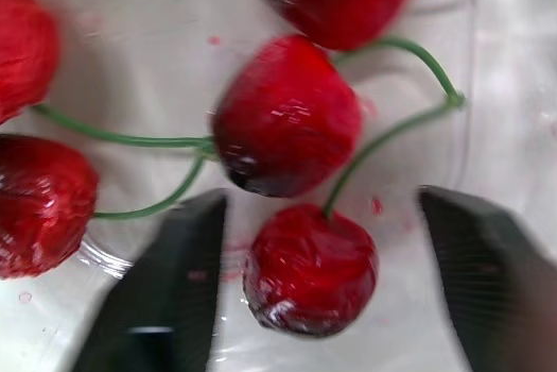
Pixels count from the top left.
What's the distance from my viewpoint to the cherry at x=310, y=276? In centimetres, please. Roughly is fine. 10cm
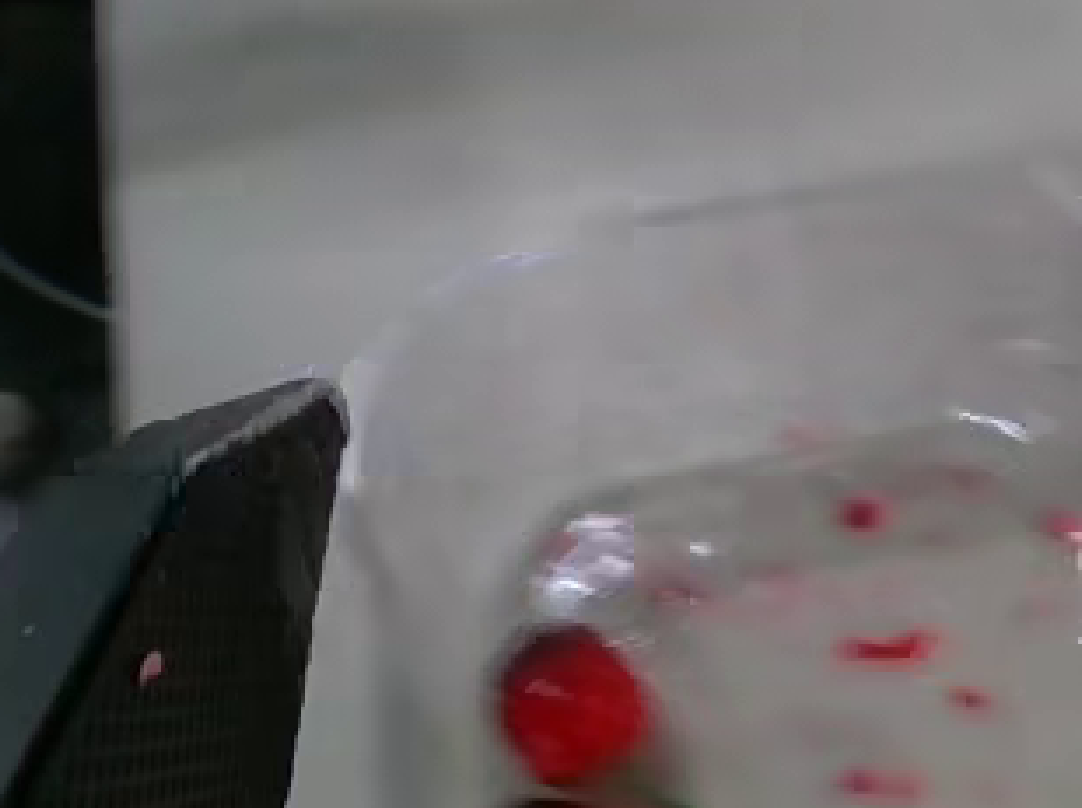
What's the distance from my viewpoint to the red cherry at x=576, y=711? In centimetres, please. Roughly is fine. 25cm
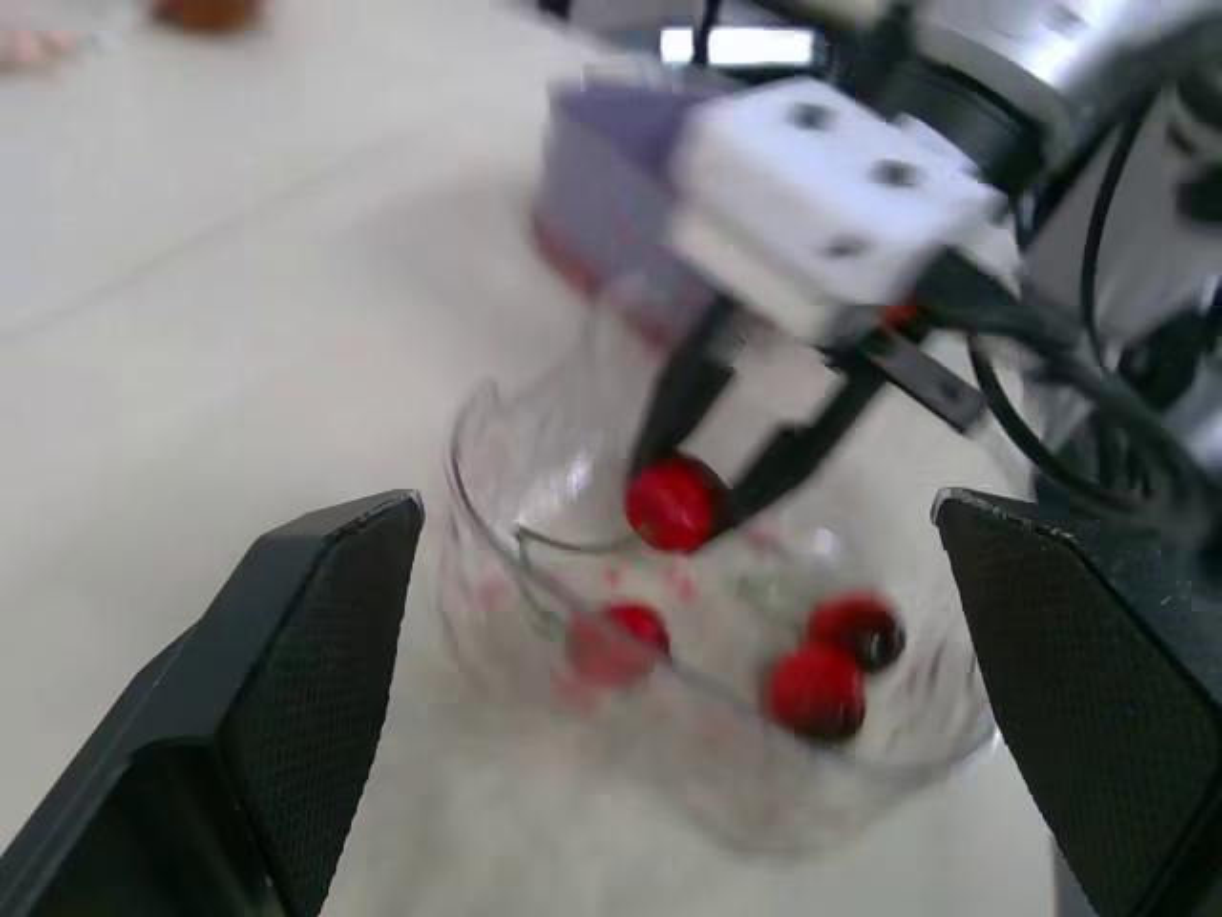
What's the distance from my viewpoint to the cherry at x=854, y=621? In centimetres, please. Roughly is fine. 24cm
